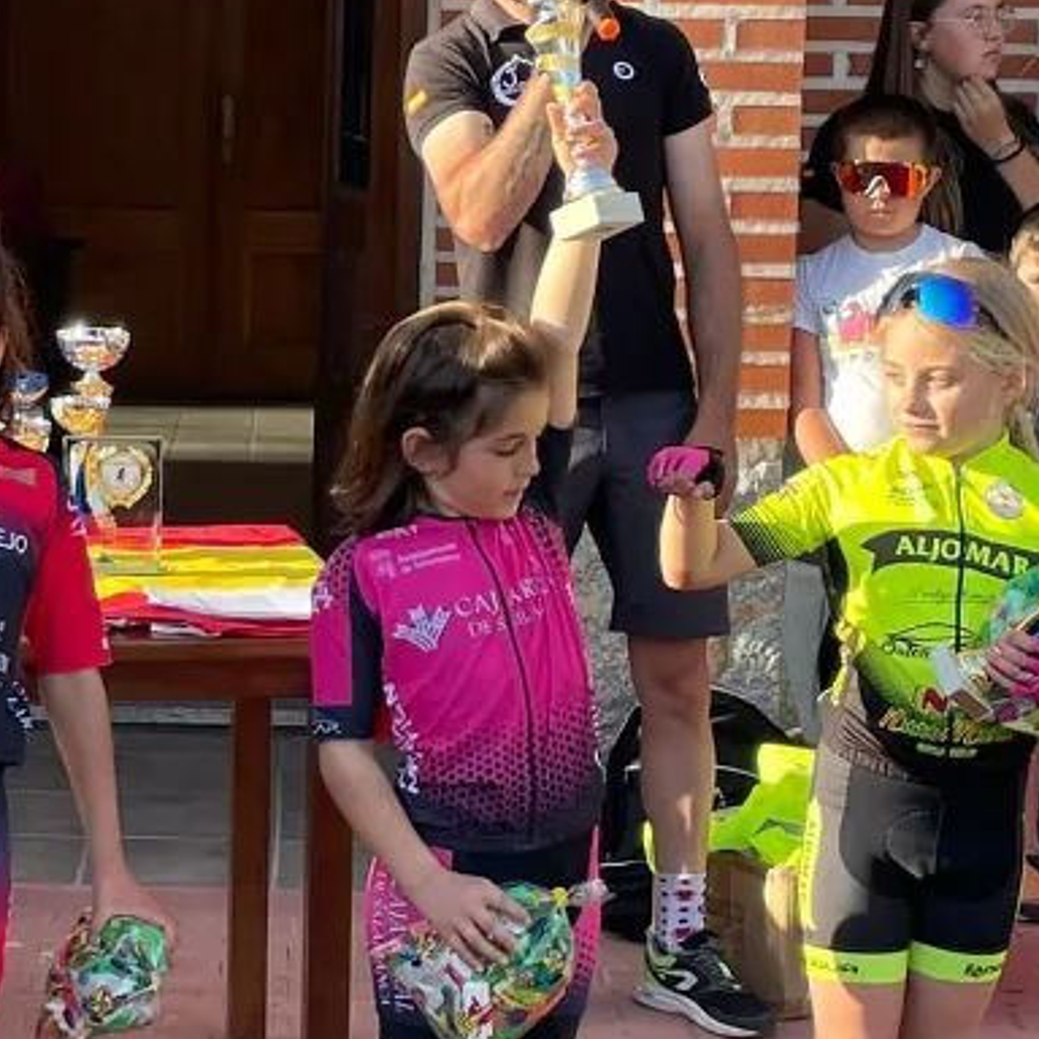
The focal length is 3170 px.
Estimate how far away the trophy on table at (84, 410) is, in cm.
512.1
